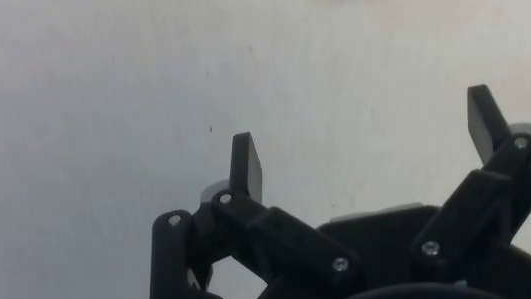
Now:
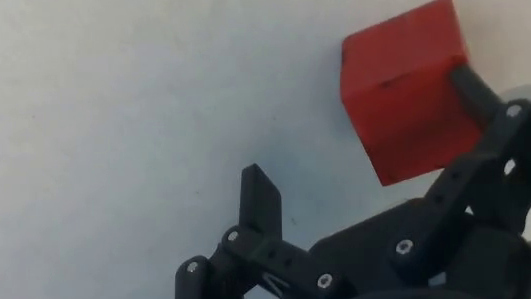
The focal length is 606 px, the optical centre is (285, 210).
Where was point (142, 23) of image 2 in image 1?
out of view
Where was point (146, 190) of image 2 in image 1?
out of view
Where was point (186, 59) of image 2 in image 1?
out of view
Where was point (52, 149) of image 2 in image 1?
out of view
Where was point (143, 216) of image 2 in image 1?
[120, 17]
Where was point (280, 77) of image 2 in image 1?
out of view
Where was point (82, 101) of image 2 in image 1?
out of view
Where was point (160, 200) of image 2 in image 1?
[142, 3]
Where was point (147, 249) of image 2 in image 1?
[109, 54]
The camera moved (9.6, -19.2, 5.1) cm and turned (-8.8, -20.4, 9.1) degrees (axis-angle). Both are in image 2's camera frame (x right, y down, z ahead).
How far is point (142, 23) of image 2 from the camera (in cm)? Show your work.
Match in image 1: out of view, so can't triangulate
Depth ≈ 27.8 cm
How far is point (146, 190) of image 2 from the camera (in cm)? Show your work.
Match in image 1: out of view, so can't triangulate
Depth ≈ 34.7 cm
